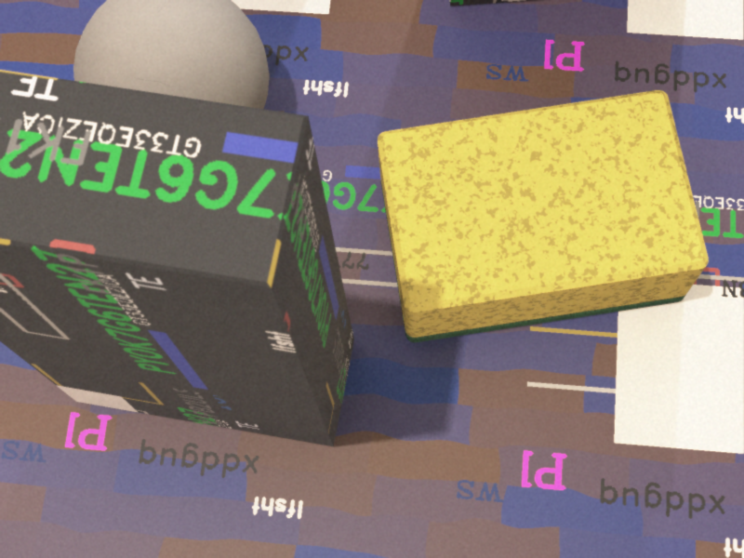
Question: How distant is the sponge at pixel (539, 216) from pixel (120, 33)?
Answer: 14.8 centimeters or so.

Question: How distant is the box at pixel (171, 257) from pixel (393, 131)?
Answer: 17.4 centimeters or so.

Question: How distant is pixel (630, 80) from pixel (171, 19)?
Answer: 17.1 centimeters or so.

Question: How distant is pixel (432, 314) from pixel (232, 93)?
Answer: 9.8 centimeters or so.

